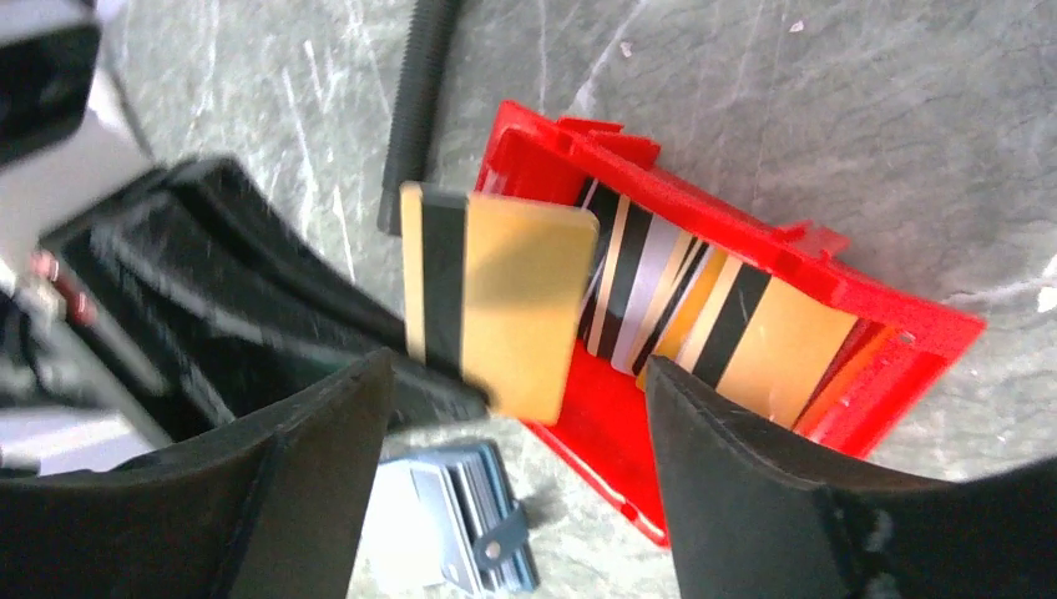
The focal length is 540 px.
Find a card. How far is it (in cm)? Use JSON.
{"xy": [496, 250], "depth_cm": 15.4}
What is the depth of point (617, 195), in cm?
25.6
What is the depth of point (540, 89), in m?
0.294
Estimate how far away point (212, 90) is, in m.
0.515
